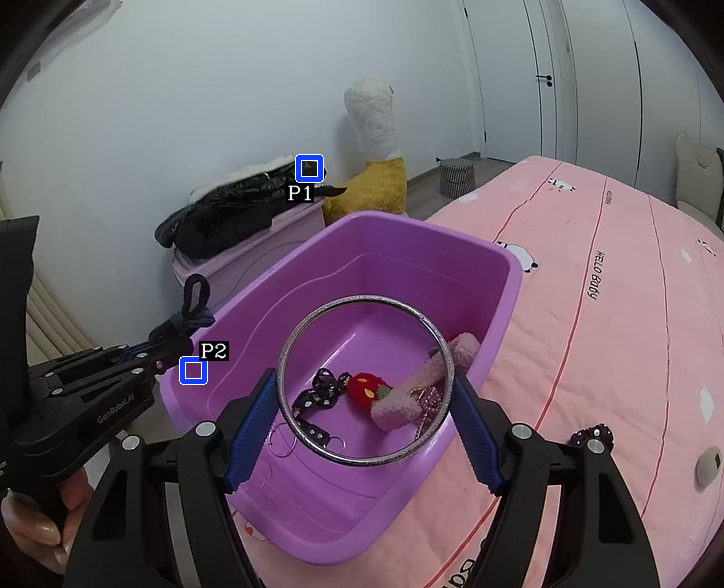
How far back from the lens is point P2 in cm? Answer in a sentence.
It's about 25.1 centimetres away.
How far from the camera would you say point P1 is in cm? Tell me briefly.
Depth: 107.9 centimetres.
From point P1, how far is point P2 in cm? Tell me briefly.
About 106.7 centimetres.
